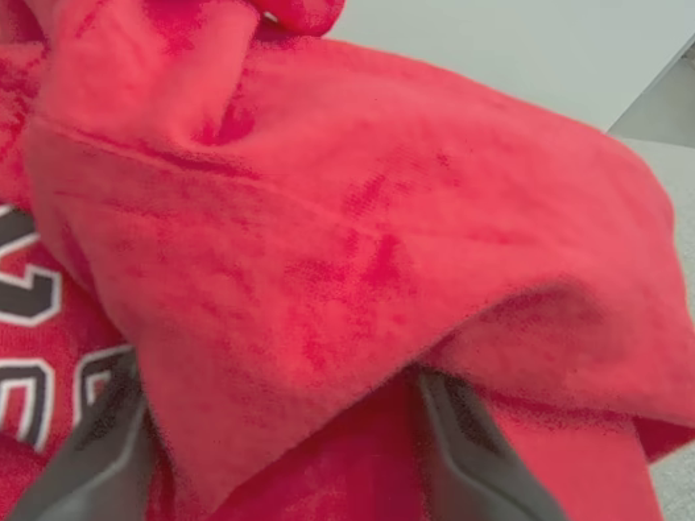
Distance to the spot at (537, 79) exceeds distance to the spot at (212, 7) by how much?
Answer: 0.822 m.
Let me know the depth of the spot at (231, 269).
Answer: 0.084 m.
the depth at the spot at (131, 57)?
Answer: About 0.089 m.
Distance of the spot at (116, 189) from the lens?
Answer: 0.084 m, roughly.
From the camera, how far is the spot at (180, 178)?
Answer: Depth: 0.083 m.
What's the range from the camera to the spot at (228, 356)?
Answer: 0.083 m.
